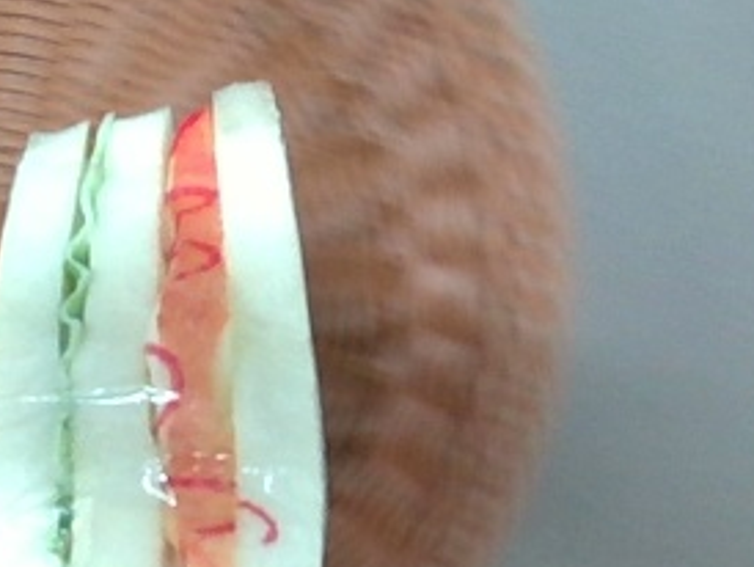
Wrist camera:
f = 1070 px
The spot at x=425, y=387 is thirty-three millimetres above the work surface.
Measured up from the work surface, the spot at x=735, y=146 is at zero millimetres.
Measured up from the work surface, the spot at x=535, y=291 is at sixty millimetres.
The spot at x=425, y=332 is twenty-eight millimetres above the work surface.
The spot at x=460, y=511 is fifty-eight millimetres above the work surface.
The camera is three hundred eighteen millimetres above the work surface.
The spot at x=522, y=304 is sixty millimetres above the work surface.
